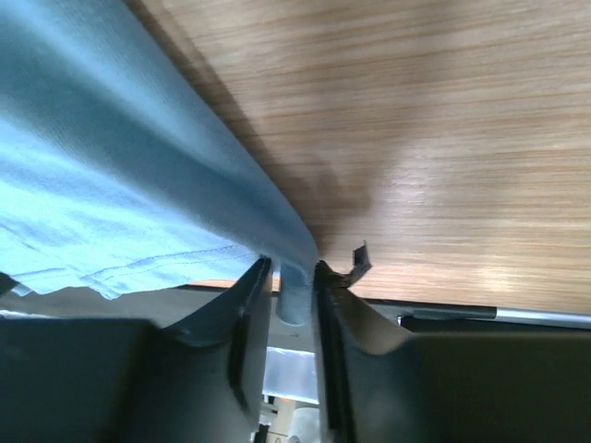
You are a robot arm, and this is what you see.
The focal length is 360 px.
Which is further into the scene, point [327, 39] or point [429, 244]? point [429, 244]
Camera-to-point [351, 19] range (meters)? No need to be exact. 0.06 m
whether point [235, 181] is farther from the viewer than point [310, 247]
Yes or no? no
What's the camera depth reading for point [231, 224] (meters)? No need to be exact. 0.11 m
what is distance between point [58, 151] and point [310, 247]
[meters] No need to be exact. 0.08 m
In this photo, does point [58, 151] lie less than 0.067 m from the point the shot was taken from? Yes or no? no
